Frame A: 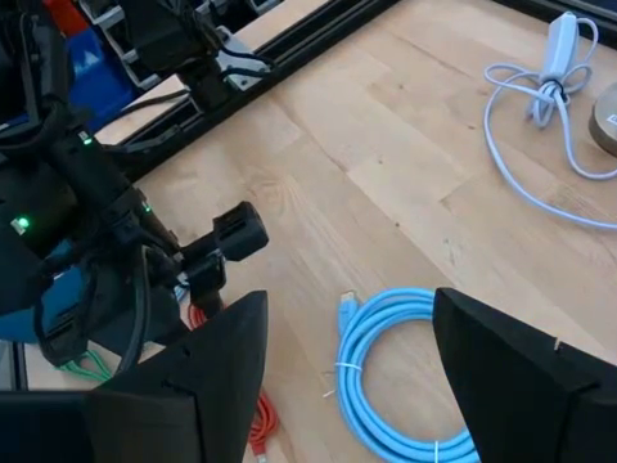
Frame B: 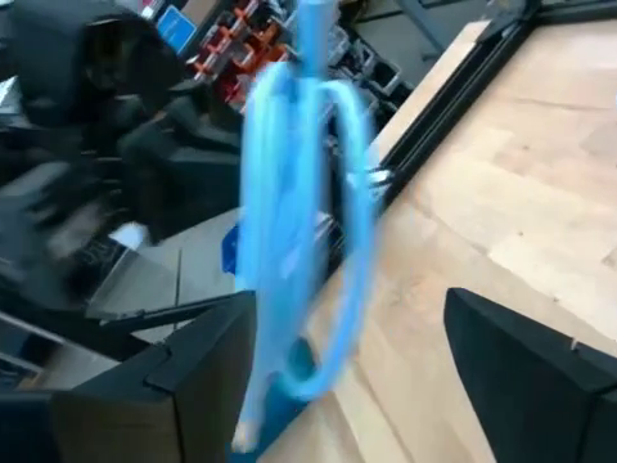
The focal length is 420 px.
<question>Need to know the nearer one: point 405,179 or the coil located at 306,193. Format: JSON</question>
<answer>{"result": "coil located at 306,193"}</answer>
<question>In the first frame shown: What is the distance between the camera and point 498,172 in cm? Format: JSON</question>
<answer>{"result_cm": 40.2}</answer>
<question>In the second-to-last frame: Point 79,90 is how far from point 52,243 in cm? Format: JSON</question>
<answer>{"result_cm": 209.4}</answer>
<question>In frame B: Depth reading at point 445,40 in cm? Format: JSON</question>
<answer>{"result_cm": 245.9}</answer>
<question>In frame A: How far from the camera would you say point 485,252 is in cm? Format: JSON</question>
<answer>{"result_cm": 36.4}</answer>
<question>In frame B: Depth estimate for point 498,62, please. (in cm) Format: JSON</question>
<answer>{"result_cm": 58.6}</answer>
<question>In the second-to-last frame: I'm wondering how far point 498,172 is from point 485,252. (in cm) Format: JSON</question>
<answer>{"result_cm": 8.9}</answer>
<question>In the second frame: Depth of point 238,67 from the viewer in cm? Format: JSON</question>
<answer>{"result_cm": 210.1}</answer>
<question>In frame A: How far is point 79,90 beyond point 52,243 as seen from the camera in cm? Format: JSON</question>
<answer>{"result_cm": 173.8}</answer>
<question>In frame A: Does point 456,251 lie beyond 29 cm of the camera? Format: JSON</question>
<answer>{"result": true}</answer>
